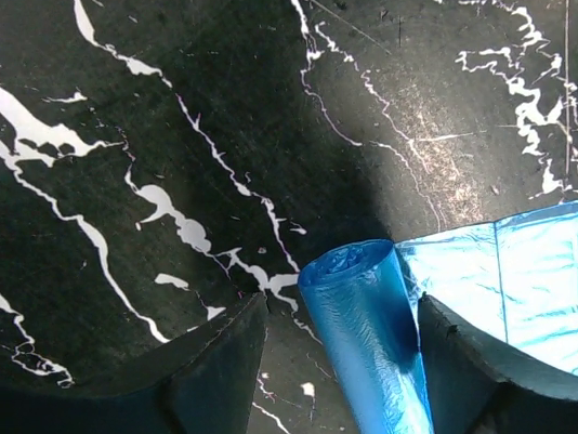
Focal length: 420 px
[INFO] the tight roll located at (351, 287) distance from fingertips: 1 inch
